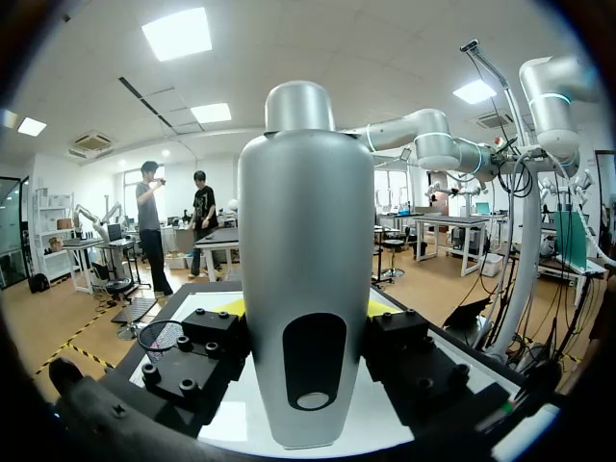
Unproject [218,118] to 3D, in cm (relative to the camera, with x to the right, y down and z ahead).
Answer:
(-150.4, -180.7, 286.8)

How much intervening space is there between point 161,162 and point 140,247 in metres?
2.316

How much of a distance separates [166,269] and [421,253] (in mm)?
4741

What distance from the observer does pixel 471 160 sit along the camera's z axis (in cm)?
48.2

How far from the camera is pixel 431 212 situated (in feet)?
16.190

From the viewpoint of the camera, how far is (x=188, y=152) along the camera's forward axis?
4058mm

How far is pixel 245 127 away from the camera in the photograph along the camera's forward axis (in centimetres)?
346.5

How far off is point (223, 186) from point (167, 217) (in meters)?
1.814

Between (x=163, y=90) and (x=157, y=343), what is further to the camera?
(x=163, y=90)

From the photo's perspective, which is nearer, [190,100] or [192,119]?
[190,100]

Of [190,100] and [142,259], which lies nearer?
[190,100]

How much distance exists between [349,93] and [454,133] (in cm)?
305.0

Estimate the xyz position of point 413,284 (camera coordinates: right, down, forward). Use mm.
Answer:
(1325, 740, 2241)

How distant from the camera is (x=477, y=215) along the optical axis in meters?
3.139

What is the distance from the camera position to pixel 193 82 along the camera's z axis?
1708mm

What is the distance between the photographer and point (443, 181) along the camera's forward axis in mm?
5069

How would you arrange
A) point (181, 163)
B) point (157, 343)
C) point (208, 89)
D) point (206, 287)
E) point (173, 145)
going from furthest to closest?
point (181, 163) → point (173, 145) → point (208, 89) → point (206, 287) → point (157, 343)

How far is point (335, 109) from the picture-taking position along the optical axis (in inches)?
117.24

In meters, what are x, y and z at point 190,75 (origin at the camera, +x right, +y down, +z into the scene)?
(-1.340, -1.708, 1.543)

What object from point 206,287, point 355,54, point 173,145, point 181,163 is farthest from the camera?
point 181,163

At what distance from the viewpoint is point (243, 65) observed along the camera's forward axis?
1650 mm

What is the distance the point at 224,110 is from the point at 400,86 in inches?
103.70

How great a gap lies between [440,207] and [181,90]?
22.195 feet
